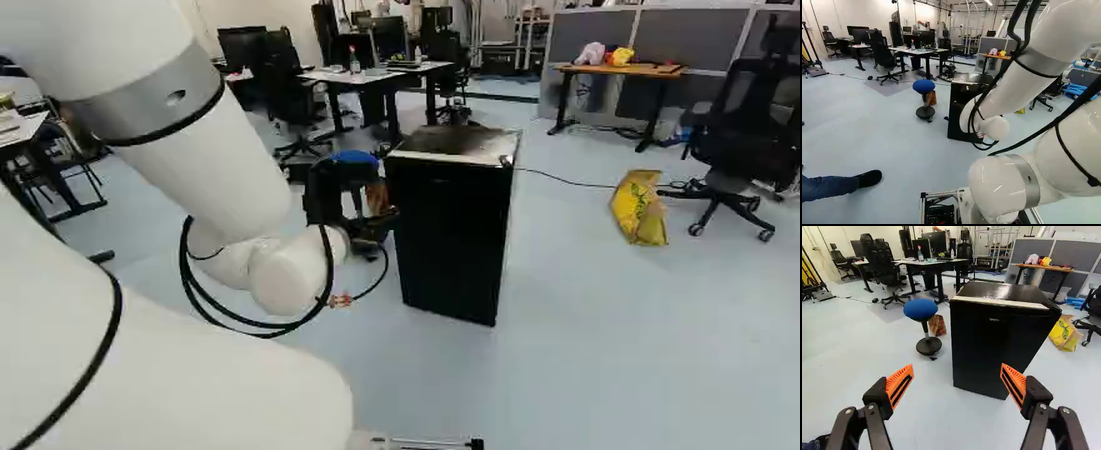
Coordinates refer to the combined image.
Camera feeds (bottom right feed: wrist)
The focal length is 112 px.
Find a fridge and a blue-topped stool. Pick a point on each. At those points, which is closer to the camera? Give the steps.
Fridge: at (995, 337), depth ≈ 56.9 cm
Blue-topped stool: at (920, 310), depth ≈ 93.5 cm
Depths: 56.9 < 93.5
Closer to the camera: fridge
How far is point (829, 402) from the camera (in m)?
0.912
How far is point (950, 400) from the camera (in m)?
0.933
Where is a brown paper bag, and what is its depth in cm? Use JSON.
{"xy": [937, 325], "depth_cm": 147.0}
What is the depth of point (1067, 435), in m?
0.080
